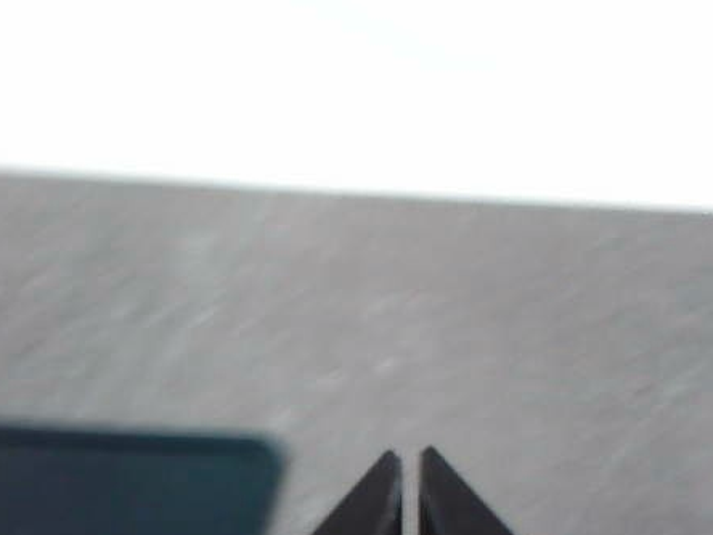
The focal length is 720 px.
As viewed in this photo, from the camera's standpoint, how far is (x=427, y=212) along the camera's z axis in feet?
2.407

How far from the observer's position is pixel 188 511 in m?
0.418

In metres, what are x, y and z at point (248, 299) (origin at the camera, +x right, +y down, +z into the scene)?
(-0.089, 0.027, 0.606)

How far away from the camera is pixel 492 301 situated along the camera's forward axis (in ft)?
1.977

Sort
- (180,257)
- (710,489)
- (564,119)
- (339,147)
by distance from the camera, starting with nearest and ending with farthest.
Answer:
1. (710,489)
2. (180,257)
3. (564,119)
4. (339,147)

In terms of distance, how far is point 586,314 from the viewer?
1.922 ft

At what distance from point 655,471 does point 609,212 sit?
35.5 centimetres

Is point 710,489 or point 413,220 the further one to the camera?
point 413,220

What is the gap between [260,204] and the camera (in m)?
0.745

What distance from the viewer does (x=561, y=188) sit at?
740 millimetres

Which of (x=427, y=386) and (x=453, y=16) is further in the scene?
(x=453, y=16)

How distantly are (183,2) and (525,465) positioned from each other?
52.0cm

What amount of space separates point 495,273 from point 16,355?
385 mm

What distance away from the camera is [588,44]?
66.5 cm

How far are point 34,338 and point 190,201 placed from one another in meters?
0.235

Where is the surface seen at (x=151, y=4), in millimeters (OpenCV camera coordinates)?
(-189, -244, 703)

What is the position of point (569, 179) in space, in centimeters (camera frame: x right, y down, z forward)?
(21.8, -9.1, 73.4)

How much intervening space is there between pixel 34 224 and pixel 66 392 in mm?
260

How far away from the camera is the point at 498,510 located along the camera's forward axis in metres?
0.417

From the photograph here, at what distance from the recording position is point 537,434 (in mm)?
469

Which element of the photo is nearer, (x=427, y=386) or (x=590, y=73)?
(x=427, y=386)

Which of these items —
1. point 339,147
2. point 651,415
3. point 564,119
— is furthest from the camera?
point 339,147

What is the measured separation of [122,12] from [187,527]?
1.659ft
